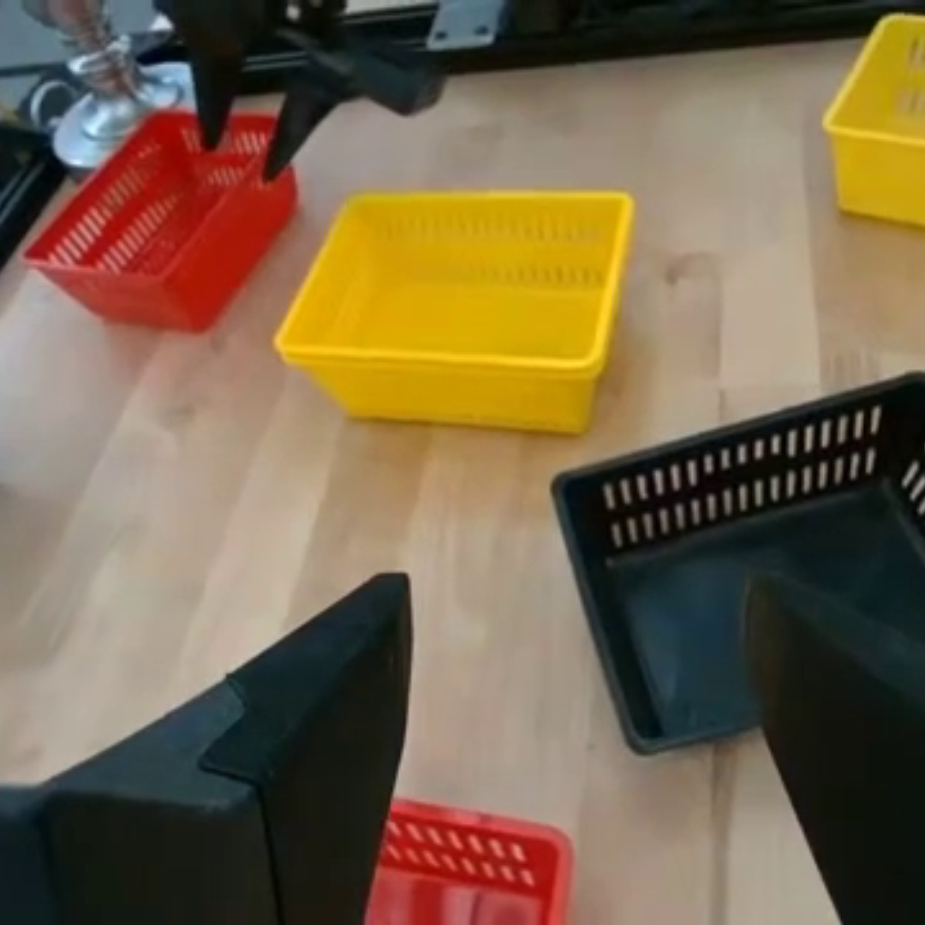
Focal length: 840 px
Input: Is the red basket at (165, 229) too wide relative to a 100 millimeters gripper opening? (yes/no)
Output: Yes.
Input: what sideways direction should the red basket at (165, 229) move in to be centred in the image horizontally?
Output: Right.
